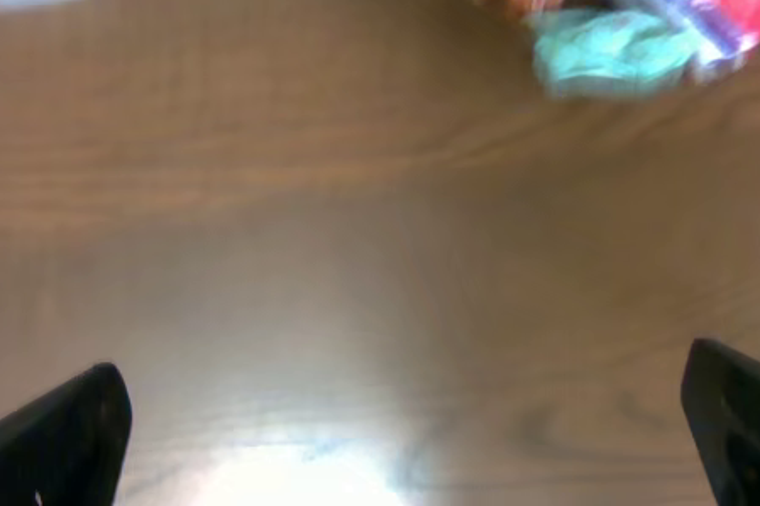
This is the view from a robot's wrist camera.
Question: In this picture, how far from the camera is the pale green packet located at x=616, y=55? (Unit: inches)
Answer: About 15.5in

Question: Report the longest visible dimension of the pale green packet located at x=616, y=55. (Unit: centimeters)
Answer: About 11.2cm

